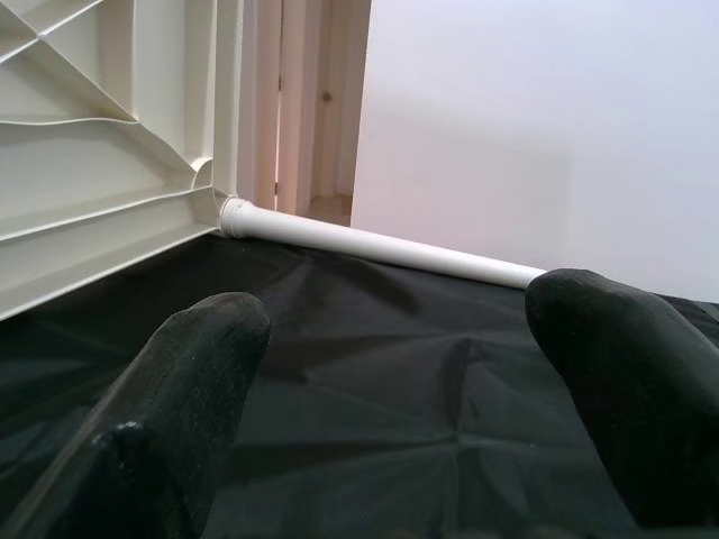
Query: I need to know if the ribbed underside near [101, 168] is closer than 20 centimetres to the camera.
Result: No
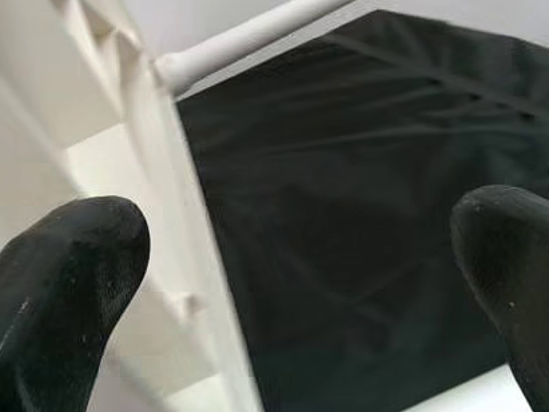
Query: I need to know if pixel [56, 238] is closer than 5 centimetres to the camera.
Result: No
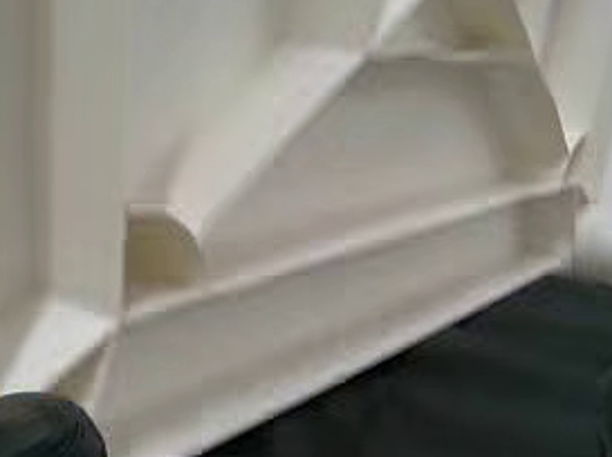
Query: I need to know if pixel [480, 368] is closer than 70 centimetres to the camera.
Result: Yes
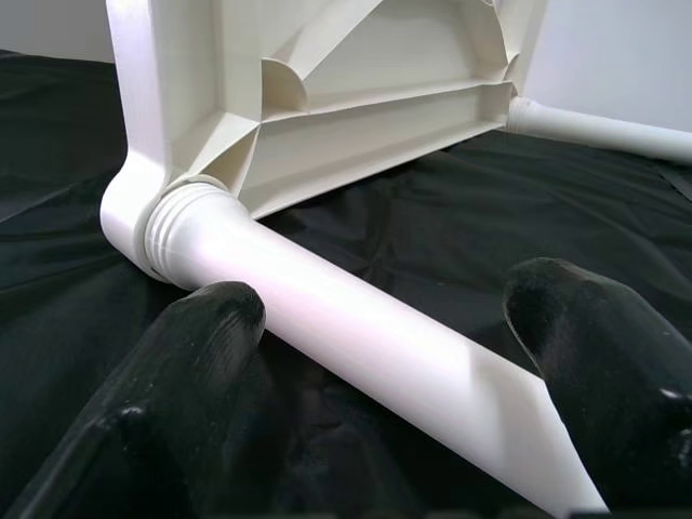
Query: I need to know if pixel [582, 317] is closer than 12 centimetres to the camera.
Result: Yes
